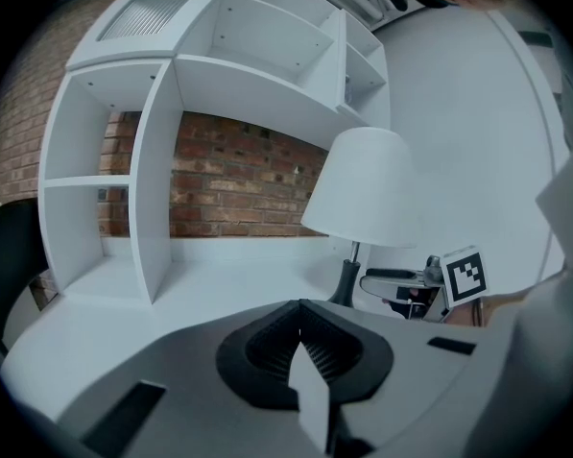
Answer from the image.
<question>Looking at this photo, is the spot at [322, 297] or the lamp located at [362, 190] farther from where the picture was taken?</question>
<answer>the spot at [322, 297]</answer>
<question>Looking at this photo, is the spot at [396, 285] farther from the camera than the spot at [345, 119]?</question>
<answer>no</answer>
<question>How far away from the viewer does the spot at [324, 292] sit, in millimeters? Roughly is fine. Spell it out.</question>
<answer>three hundred eighty-eight millimetres</answer>
<question>Find the distance between the spot at [350, 210] and the camera. I need it in millimeters. Roughly is fine. Spell it out.</question>
<answer>one hundred sixty-nine millimetres</answer>
<question>How far away from the viewer does the spot at [298, 219] sit, in millimeters? Roughly is fine. Spell it out.</question>
<answer>six hundred ninety-three millimetres</answer>
